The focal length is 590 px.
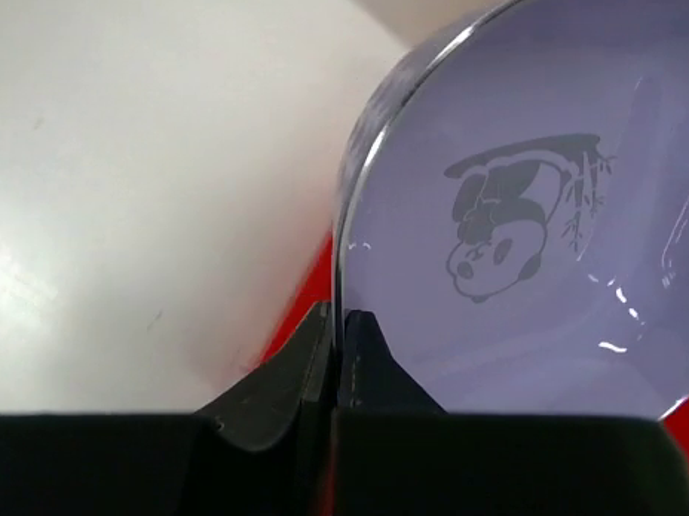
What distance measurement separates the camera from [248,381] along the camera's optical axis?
3.71 inches

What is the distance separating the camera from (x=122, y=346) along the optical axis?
1.344ft

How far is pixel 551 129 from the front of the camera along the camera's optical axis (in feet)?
0.544

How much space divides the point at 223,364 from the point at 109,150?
0.174 meters

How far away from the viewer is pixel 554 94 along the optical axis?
158mm

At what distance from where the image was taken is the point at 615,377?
19.2cm

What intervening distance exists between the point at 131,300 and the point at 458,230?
307mm

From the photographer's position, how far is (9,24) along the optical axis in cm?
40.2

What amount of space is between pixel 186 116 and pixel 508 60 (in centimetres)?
34.4

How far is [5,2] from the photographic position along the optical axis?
1.319 ft

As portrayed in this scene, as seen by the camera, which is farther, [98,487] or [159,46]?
[159,46]

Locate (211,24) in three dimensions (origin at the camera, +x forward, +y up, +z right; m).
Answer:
(0.460, 0.184, -0.104)

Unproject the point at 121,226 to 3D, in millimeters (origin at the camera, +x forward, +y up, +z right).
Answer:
(418, 23, -158)

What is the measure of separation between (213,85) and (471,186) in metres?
0.340

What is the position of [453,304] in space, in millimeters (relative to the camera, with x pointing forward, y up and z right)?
(182, -15, 34)

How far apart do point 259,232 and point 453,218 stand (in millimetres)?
305

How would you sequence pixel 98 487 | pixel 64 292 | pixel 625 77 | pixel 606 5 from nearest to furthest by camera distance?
pixel 98 487 → pixel 606 5 → pixel 625 77 → pixel 64 292

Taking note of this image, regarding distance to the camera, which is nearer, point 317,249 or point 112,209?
point 112,209

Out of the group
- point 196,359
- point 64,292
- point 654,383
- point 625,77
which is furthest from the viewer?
point 196,359

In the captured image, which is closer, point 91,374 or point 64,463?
point 64,463

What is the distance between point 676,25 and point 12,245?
393mm

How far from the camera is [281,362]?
103mm

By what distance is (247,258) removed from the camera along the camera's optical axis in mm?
452
